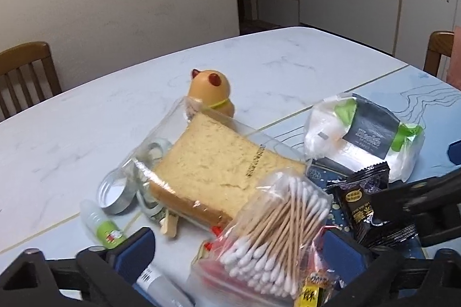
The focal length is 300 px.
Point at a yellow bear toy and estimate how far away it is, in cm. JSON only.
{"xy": [211, 90], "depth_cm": 26.9}
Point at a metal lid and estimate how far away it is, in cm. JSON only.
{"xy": [115, 194], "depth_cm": 23.7}
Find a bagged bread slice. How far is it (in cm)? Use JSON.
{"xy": [219, 170], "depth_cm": 21.6}
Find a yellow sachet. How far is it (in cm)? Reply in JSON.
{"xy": [312, 297], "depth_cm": 15.0}
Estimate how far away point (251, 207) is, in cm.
17.5
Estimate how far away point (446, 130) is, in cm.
30.7
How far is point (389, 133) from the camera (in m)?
0.240
